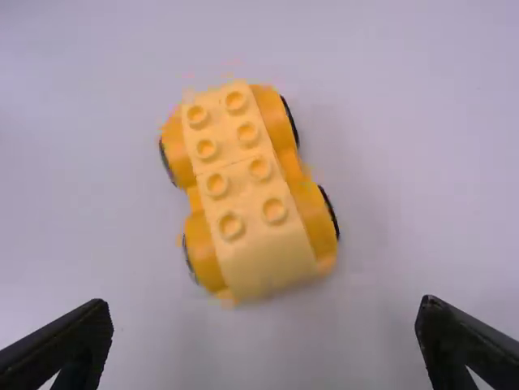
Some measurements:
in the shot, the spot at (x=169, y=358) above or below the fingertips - below
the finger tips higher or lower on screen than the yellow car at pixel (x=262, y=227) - lower
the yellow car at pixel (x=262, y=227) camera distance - 11 centimeters
